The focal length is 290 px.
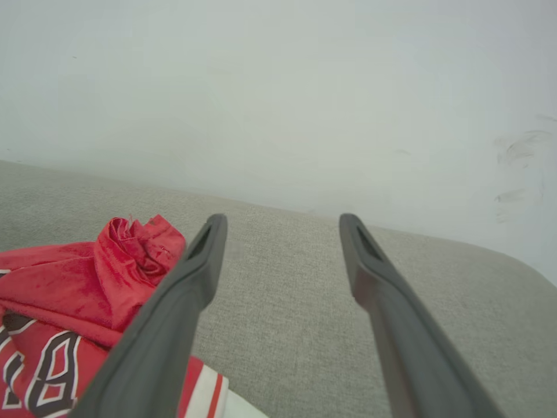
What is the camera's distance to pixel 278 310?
0.249 meters

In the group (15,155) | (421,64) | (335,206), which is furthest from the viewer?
(15,155)

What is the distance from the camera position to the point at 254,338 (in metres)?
0.223

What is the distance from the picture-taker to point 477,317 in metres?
0.276

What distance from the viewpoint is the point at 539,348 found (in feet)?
0.829

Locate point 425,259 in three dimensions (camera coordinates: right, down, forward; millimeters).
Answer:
(184, 64, 353)

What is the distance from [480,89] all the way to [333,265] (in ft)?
1.298

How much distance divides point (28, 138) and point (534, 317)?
98.9 cm

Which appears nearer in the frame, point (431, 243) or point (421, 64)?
point (431, 243)

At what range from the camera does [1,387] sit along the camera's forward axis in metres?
0.159

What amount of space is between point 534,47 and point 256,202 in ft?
1.764

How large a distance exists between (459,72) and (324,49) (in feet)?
0.721

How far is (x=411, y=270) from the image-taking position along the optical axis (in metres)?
0.327

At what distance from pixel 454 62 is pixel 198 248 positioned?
523mm

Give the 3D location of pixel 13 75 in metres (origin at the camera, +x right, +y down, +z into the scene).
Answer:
(-0.581, -0.292, 0.592)

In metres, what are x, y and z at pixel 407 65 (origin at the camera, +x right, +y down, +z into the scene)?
(0.210, -0.234, 0.452)

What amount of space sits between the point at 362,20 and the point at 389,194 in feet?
1.010

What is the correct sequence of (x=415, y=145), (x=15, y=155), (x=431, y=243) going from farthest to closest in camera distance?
(x=15, y=155), (x=415, y=145), (x=431, y=243)

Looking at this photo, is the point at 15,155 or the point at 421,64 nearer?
the point at 421,64

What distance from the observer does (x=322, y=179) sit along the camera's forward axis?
0.568m

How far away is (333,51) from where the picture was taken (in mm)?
463

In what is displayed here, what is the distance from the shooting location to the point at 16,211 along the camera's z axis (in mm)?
333

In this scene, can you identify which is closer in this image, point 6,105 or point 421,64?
point 421,64
